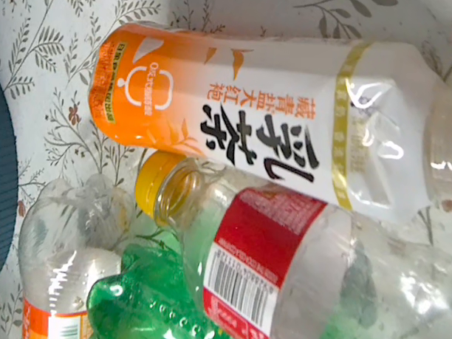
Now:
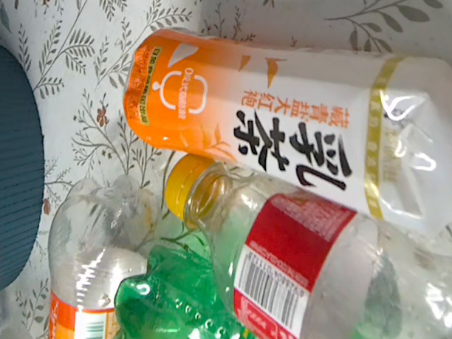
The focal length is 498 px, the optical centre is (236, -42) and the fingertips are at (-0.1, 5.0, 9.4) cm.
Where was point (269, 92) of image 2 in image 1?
[235, 84]
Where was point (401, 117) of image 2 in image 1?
[367, 105]
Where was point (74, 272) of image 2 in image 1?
[47, 276]
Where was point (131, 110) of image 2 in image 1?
[96, 108]
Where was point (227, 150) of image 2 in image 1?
[194, 145]
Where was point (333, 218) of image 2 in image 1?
[303, 211]
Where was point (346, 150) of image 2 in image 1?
[312, 141]
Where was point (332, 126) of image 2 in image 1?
[298, 117]
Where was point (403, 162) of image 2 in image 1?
[371, 152]
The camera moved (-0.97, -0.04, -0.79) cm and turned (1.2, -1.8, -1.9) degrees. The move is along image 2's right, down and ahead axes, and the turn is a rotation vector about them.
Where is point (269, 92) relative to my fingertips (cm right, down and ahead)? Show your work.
Match in image 1: (235, 84)
Lens distortion: small
With the camera's turn undone = (235, 84) rotated by (-1.2, 1.8, 1.9) degrees = (246, 95)
Shift in x = 246 - 269 = -23 px
Pixels from centre = 246 - 236 = 10 px
Depth = (focal length × move right - pixels from centre × move ahead) / shift = (498 × (-0.97) - 10 × (-0.79)) / (-23) = (-483.06 - (-7.9)) / (-23) = -475.16 / (-23) = 20.7 cm
Right of the camera ≈ 1.4 cm
Down from the camera ≈ 5.2 cm
Offset = (right, down, depth) - fingertips = (1.4, 5.2, 20.7) - (-0.1, 5.0, 9.4) = (1.5, 0.2, 11.3) cm
If I closed now, would that point be between the fingertips? no
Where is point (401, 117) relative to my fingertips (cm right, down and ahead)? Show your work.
Match in image 1: (367, 105)
Lens distortion: small
With the camera's turn undone = (367, 105) rotated by (-1.2, 1.8, 1.9) degrees = (380, 122)
Shift in x = 380 - 401 = -21 px
Pixels from centre = 380 - 236 = 144 px
Depth = (focal length × move right - pixels from centre × move ahead) / shift = (498 × (-0.97) - 144 × (-0.79)) / (-21) = (-483.06 - (-113.76)) / (-21) = -369.3 / (-21) = 17.6 cm
Right of the camera ≈ 5.8 cm
Down from the camera ≈ 5.3 cm
Offset = (right, down, depth) - fingertips = (5.8, 5.3, 17.6) - (-0.1, 5.0, 9.4) = (5.9, 0.3, 8.2) cm
If I closed now, would that point be between the fingertips? no
